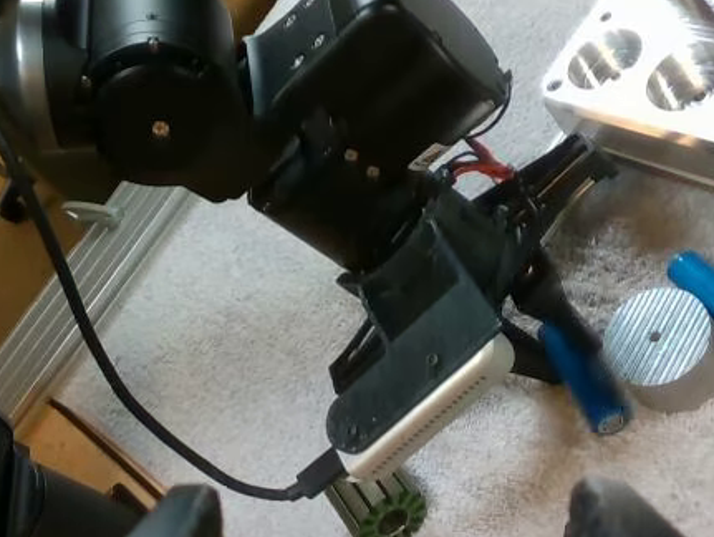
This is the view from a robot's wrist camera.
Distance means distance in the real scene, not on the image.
Question: Give an estimate of the distance between the point at (217, 423) and the point at (4, 506).
Answer: Looks like 5.5in.

Question: For the log: distance between the point at (421, 171) and the point at (315, 464)?
Answer: I get 5.0in.

Question: What's the spatial distance between the point at (118, 67) and the point at (575, 50)?
Answer: The distance is about 10.9in.

Question: Please tell me the depth of the point at (217, 423) as seen from the camera.
Answer: Its depth is about 25.1in.

Question: How far from the camera would you say the point at (421, 171) is?
Answer: It's about 16.3in away.

Question: Work out whether the point at (188, 428) or the point at (575, 50) is the more distant one.
Answer: The point at (188, 428) is further away.

Question: Camera-to-point at (118, 67) range?
Answer: I'd say 13.9in.

